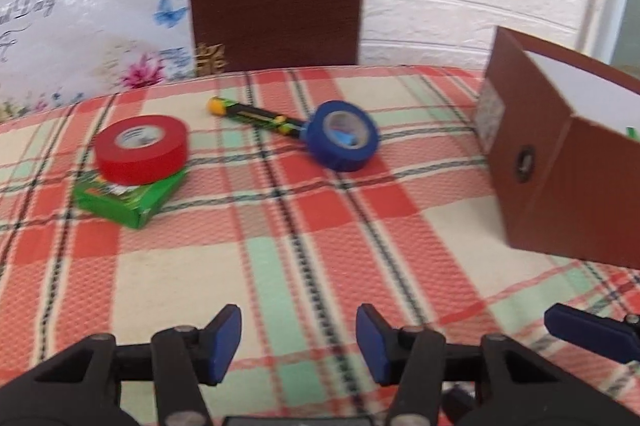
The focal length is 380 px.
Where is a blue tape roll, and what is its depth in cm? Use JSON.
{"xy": [339, 134], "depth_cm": 28.8}
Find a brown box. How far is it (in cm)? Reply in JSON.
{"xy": [580, 190], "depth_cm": 18.4}
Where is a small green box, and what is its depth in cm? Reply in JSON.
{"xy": [130, 205], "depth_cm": 22.6}
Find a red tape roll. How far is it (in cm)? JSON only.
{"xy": [144, 148], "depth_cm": 24.3}
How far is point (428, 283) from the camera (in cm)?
21.1
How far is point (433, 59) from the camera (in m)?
0.511
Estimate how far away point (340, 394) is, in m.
0.162
